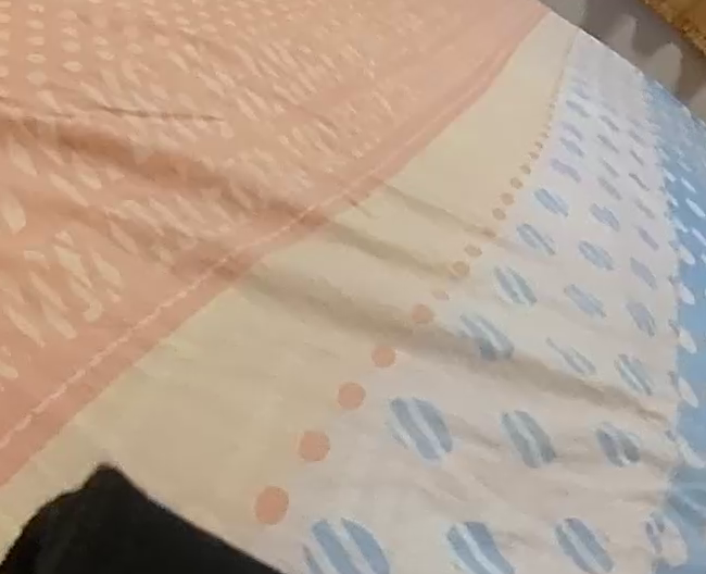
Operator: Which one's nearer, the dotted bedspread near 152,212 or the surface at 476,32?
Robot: dotted bedspread near 152,212
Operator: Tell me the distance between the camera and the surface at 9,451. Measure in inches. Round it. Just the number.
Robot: 7
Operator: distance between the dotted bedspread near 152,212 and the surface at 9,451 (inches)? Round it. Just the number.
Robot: 5
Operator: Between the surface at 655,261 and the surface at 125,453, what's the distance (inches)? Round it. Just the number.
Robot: 18
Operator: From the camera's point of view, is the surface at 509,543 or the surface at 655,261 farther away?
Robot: surface at 655,261
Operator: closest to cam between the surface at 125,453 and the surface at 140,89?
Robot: surface at 125,453
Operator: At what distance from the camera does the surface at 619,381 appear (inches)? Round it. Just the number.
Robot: 14
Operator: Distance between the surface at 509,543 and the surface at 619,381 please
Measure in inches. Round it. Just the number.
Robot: 6
